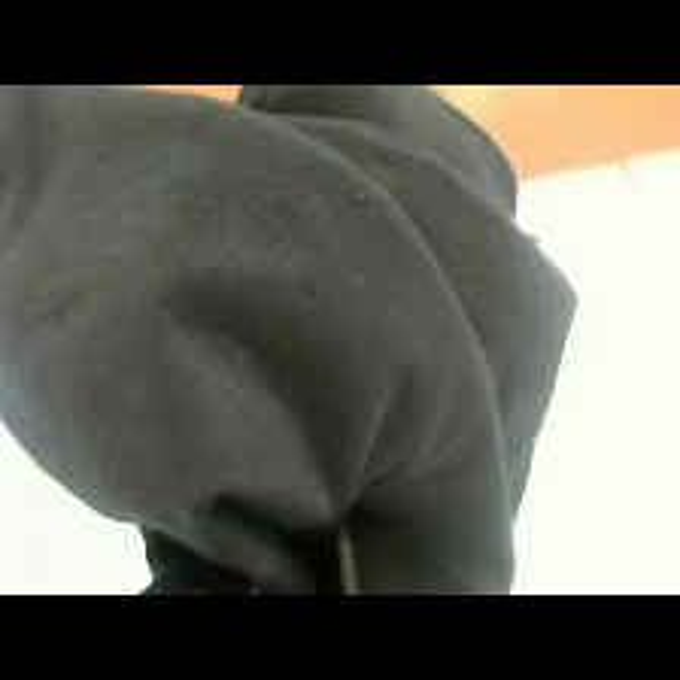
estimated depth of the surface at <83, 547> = 64.1 centimetres.
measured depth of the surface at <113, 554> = 63.3 centimetres.
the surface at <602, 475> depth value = 59.0 centimetres.
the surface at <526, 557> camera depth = 56.8 centimetres.
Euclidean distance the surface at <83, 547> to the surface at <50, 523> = 4.4 centimetres.
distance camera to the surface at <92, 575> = 62.7 centimetres.
